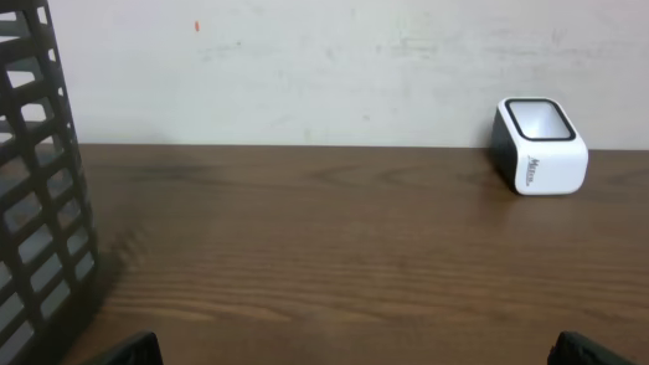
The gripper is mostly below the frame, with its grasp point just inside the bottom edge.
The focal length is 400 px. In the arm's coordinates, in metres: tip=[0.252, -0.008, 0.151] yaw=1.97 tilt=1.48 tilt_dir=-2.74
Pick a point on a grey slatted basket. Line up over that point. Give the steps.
Grey slatted basket: pixel (25, 260)
Where the gripper would land: below the image
Offset right in the image ≈ -0.191 m
Offset up in the image ≈ 0.122 m
Image right, in the arm's axes = (cos(yaw), sin(yaw)) = (cos(1.97), sin(1.97)) = (-0.389, 0.921)
Image up, in the arm's axes = (-sin(yaw), cos(yaw)) = (-0.921, -0.389)
Move = offset right × image right + offset up × image up = -0.191 × (-0.389, 0.921) + 0.122 × (-0.921, -0.389) = (-0.038, -0.223) m
Target = tip + move = (0.252, -0.008) + (-0.038, -0.223) = (0.214, -0.231) m
Distance to move = √((-0.038)² + (-0.223)²) = 0.226 m
Lined up to begin with (within 0.02 m)? 0.226 ≥ 0.02, so no
